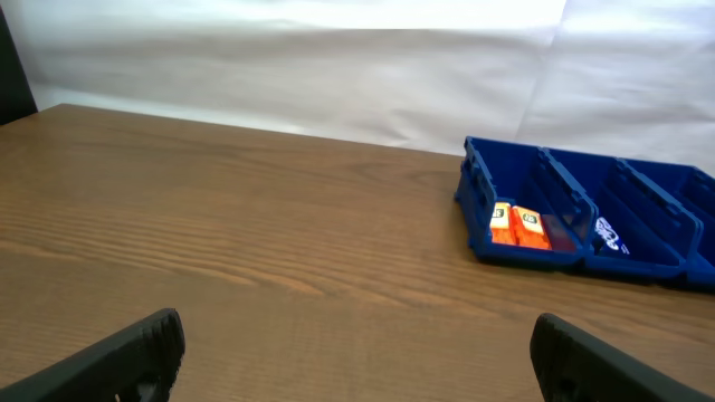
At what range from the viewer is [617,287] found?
1.230 ft

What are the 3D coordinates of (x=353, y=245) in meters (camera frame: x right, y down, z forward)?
(0.004, 0.047, 0.392)

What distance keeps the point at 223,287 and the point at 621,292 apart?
395 millimetres

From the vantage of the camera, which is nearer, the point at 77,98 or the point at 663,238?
the point at 663,238

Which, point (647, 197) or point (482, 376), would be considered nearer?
point (482, 376)

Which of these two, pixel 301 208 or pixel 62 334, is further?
pixel 301 208

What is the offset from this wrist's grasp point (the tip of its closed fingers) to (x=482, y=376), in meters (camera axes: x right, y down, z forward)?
(0.100, 0.097, 0.177)

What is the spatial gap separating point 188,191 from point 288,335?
0.25m

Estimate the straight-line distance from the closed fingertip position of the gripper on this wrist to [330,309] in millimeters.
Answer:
225

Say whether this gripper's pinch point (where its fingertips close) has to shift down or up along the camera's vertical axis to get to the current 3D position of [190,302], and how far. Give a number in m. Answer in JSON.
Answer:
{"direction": "down", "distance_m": 0.049}

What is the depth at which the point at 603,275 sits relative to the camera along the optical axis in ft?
1.27

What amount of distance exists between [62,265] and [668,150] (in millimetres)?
826

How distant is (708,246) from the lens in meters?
0.42

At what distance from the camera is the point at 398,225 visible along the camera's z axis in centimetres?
43.1

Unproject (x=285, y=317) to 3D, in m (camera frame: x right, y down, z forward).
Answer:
(-0.054, 0.097, 0.302)

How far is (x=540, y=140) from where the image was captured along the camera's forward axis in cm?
58.1

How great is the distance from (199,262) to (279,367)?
138 mm

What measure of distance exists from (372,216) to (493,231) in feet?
0.45

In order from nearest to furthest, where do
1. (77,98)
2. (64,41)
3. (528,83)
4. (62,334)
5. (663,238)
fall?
(62,334)
(663,238)
(528,83)
(64,41)
(77,98)

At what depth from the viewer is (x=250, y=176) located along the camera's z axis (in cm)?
49.2

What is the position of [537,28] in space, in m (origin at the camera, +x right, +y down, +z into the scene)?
(0.259, -0.239, 0.494)

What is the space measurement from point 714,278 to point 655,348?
0.13 meters

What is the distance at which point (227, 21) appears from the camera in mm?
547

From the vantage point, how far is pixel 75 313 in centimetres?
28.4

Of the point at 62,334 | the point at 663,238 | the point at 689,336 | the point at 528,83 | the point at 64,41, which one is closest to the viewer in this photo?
the point at 62,334

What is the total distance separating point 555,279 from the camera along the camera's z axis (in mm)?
376

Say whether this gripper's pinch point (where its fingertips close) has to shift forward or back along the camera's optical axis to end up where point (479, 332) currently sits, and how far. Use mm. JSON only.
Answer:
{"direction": "forward", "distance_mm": 213}
